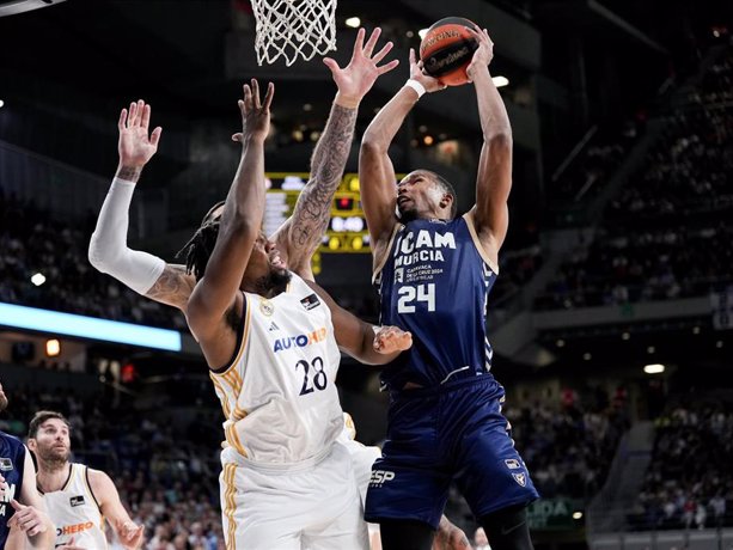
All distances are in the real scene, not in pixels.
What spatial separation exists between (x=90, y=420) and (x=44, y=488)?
1601cm

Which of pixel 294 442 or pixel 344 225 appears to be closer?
pixel 294 442

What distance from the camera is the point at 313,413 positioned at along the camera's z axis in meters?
5.14

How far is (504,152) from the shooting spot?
5.76 m

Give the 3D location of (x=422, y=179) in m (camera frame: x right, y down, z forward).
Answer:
(0.27, -0.46, 6.05)

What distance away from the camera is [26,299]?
71.7 feet

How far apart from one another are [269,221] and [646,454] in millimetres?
11138

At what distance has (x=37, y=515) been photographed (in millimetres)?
6561

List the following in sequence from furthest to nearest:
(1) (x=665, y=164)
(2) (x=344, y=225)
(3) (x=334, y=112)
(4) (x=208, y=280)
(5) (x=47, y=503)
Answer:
(1) (x=665, y=164) > (2) (x=344, y=225) > (5) (x=47, y=503) > (3) (x=334, y=112) > (4) (x=208, y=280)

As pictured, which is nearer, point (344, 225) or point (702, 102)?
point (344, 225)

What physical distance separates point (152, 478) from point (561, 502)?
7809 mm

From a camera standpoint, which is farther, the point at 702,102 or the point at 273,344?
the point at 702,102

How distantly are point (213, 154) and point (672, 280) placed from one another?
1185 cm

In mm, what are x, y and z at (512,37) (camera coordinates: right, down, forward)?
(3827, -6227, 32540)

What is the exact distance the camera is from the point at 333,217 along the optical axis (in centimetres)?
2381

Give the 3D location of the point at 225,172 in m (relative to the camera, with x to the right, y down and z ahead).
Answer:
(-3.49, -2.53, 30.59)

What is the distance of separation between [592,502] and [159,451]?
28.2 ft

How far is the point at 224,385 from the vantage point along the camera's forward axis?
5.13m

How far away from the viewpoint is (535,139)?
3477cm

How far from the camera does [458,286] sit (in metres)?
5.60

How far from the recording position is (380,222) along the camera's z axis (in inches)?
237

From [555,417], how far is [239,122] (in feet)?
36.2

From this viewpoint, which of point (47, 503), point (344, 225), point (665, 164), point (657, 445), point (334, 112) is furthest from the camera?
point (665, 164)
